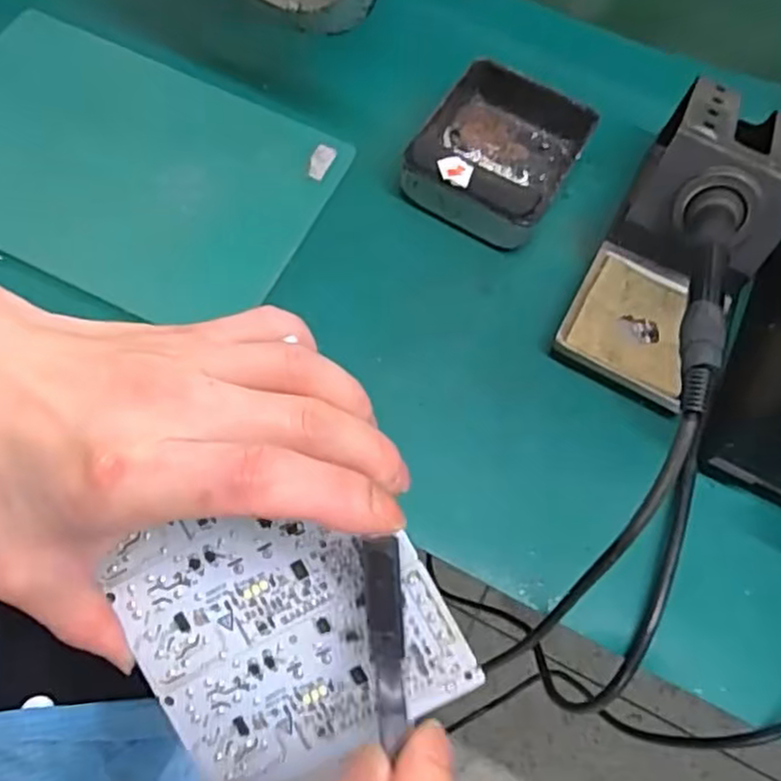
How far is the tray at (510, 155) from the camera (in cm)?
37.2
